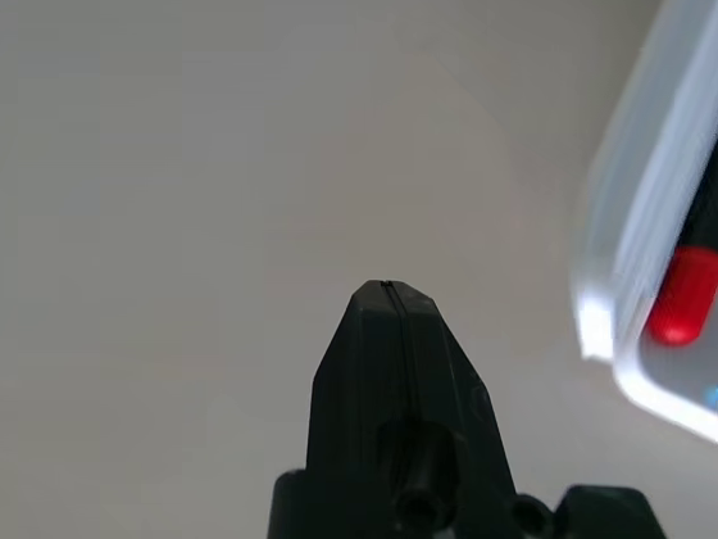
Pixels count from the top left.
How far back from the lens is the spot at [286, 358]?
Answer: About 19 cm from the camera.
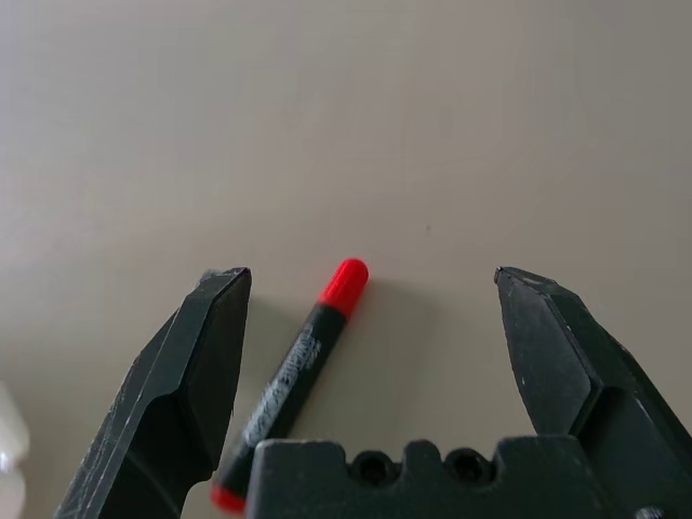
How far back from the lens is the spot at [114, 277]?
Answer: About 24 cm from the camera.
